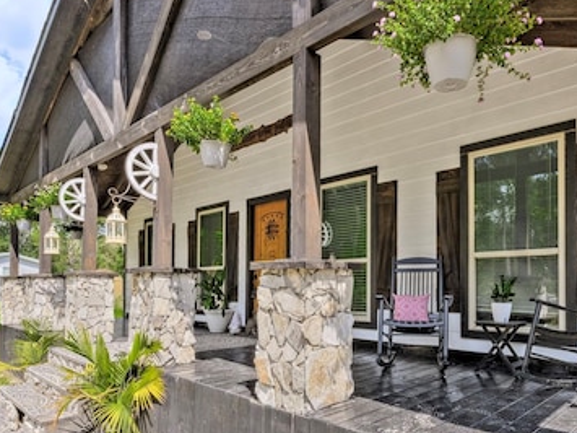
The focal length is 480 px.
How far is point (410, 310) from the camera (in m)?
3.875
